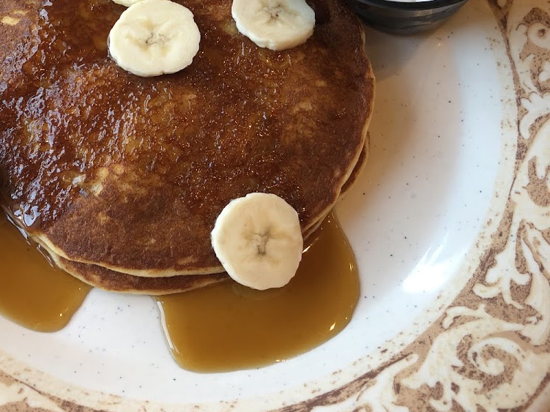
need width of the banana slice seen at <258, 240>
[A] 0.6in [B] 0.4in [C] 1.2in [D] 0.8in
C

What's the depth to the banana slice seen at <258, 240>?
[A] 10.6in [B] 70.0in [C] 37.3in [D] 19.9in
A

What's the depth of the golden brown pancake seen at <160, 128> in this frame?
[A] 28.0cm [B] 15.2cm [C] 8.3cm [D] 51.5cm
A

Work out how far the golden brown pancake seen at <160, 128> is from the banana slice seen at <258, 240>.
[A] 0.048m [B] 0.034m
A

